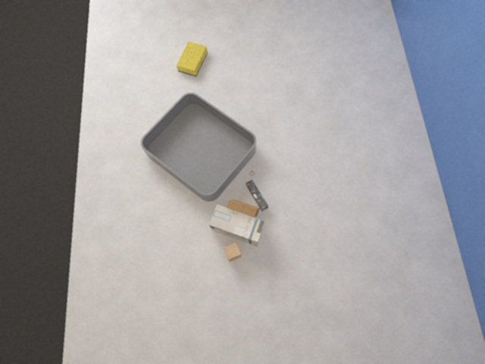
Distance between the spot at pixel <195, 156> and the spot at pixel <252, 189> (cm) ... 20
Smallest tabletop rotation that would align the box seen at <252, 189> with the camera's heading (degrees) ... 25
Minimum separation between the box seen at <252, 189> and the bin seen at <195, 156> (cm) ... 4
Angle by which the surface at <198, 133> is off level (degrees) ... 0
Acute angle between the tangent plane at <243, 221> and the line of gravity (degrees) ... 90
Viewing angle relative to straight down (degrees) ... 20
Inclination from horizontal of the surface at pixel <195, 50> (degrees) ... 0
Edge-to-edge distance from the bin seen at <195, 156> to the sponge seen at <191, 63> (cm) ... 9
